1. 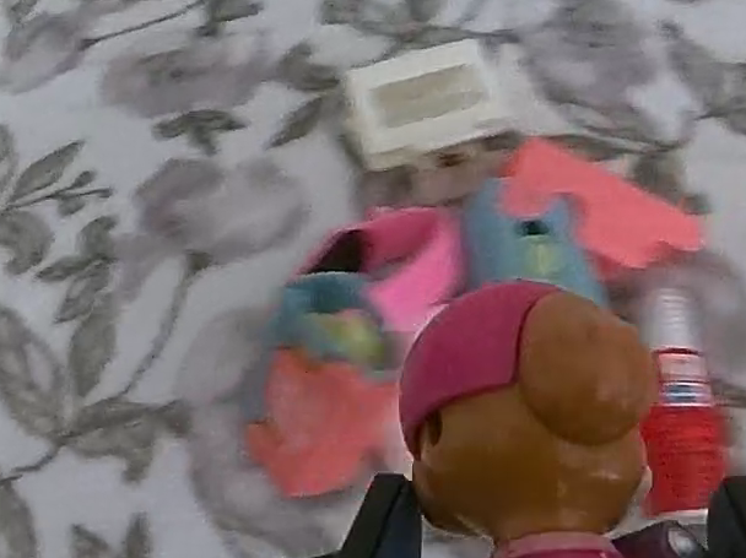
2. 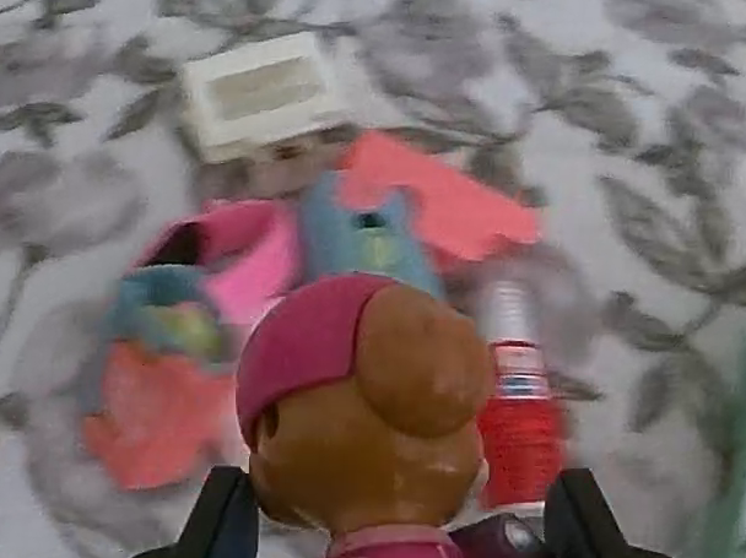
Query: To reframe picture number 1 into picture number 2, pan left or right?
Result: Right
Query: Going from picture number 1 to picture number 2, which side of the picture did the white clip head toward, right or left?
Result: Left
